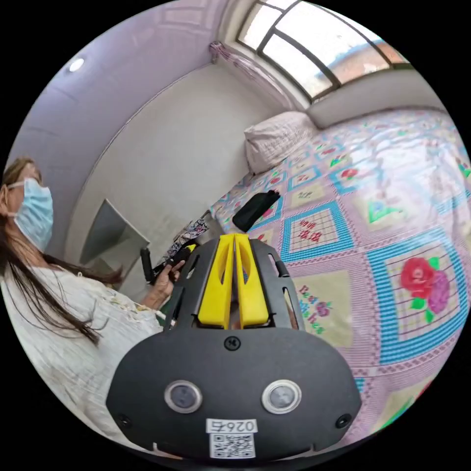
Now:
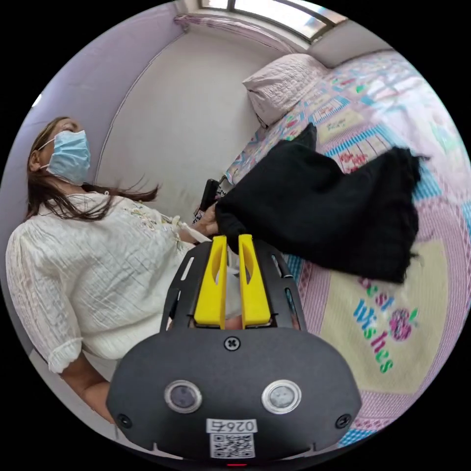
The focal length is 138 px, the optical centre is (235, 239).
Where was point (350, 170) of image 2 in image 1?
[304, 232]
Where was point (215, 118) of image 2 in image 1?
[211, 157]
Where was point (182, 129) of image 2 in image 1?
[180, 159]
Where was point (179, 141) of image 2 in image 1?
[175, 170]
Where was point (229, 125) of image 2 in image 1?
[222, 166]
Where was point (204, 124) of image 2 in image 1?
[200, 160]
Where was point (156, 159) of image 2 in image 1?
[149, 180]
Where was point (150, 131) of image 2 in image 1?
[151, 152]
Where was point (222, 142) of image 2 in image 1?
[213, 180]
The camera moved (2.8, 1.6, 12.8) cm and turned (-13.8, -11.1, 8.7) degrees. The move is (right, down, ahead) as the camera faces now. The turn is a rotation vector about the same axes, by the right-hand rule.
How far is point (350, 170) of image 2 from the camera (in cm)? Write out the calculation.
Same point in image 1: (304, 232)
Lens distortion: too large to triangulate
Estimated depth ~ 27.4 cm
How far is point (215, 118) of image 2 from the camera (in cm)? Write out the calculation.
Same point in image 1: (211, 157)
Lens distortion: too large to triangulate
Estimated depth ~ 133.7 cm
